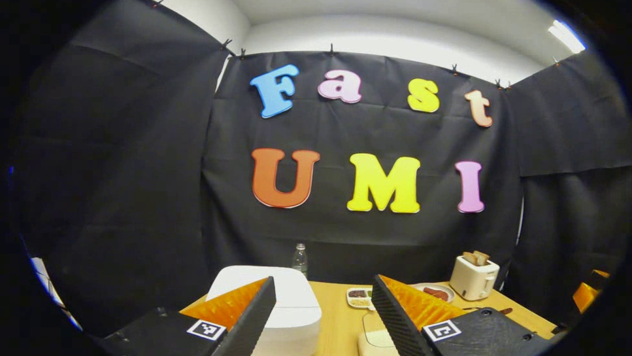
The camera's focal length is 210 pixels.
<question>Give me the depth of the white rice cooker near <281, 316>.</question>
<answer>Roughly 292 millimeters</answer>
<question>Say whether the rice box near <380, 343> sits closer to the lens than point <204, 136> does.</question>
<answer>Yes</answer>
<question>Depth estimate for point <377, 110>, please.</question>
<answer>Roughly 919 millimeters</answer>
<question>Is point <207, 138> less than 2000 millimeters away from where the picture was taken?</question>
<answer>Yes</answer>
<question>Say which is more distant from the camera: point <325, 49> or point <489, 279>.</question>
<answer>Point <325, 49></answer>
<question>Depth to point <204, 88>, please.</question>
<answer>Roughly 851 millimeters</answer>
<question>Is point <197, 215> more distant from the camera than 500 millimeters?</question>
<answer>Yes</answer>
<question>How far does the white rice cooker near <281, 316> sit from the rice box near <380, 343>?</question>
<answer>Roughly 262 millimeters</answer>
